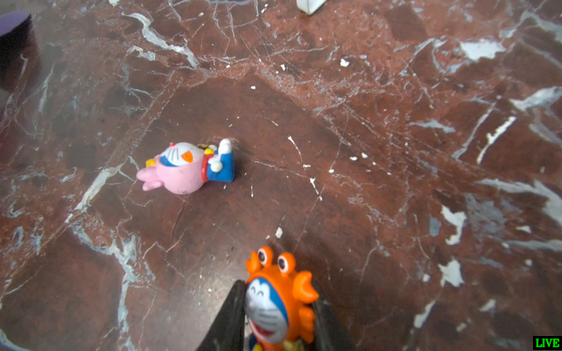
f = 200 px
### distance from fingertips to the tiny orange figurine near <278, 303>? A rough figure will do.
21 mm.

